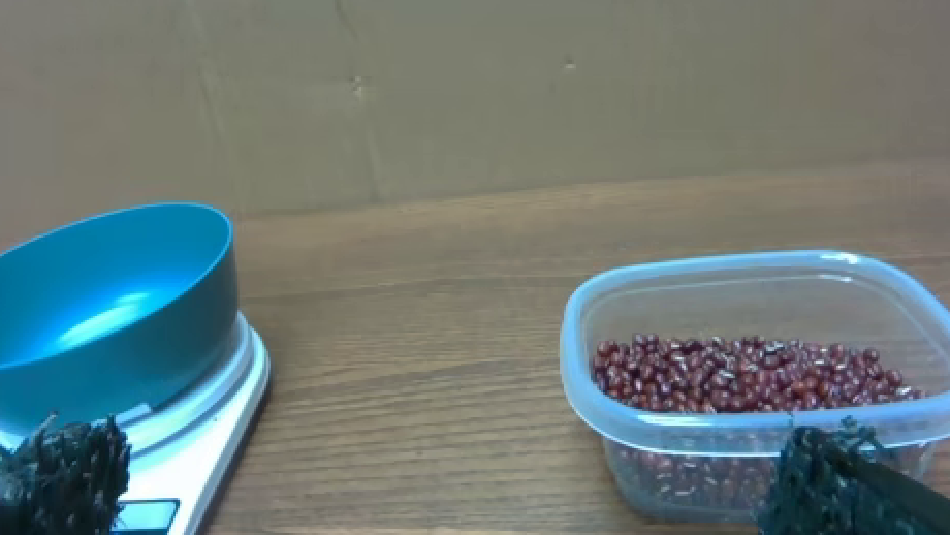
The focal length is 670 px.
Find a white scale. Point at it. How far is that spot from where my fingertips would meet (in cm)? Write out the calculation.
Where the fingertips would meet: at (453, 460), depth ≈ 9.5 cm
White scale: at (186, 434), depth ≈ 35.2 cm
Forward = object depth − fingertip depth = 35.2 − 9.5 = 25.7 cm
Right of the fingertips ≈ -14.1 cm
Down from the fingertips ≈ 8.2 cm
Total distance = √(forward² + right² + down²) = √(25.7² + (-14.1)² + 8.2²) = 30.4 cm
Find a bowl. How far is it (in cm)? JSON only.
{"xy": [825, 298], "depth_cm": 32.6}
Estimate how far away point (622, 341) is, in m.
0.34
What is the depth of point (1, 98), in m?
0.66
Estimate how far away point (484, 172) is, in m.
0.63
